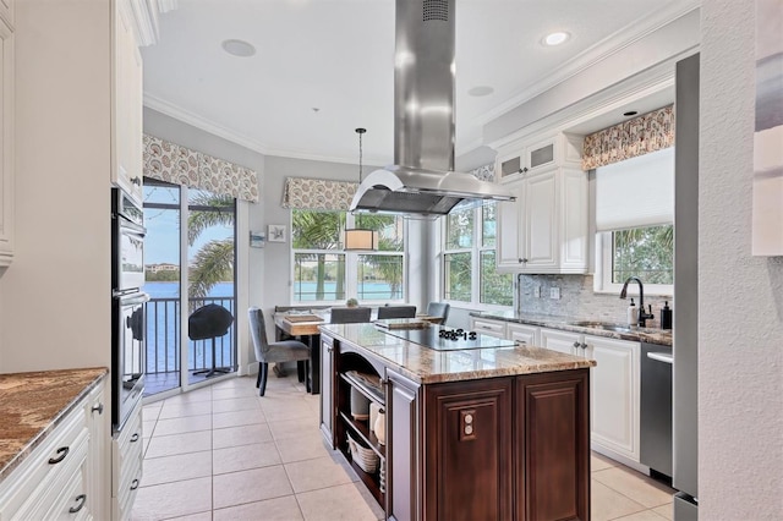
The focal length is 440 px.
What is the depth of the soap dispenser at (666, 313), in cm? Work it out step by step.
Edge pixels: (666, 300), (666, 329)
Actual span ~ 19.6 cm
Span in the image = 329 - 300 = 29 px
Depth = focal length * actual span / span in the image = 440 * 19.6 / 29 = 297.4 cm
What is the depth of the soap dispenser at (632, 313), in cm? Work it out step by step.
Edge pixels: (632, 298), (632, 325)
Actual span ~ 20.4 cm
Span in the image = 325 - 298 = 27 px
Depth = focal length * actual span / span in the image = 440 * 20.4 / 27 = 332.4 cm
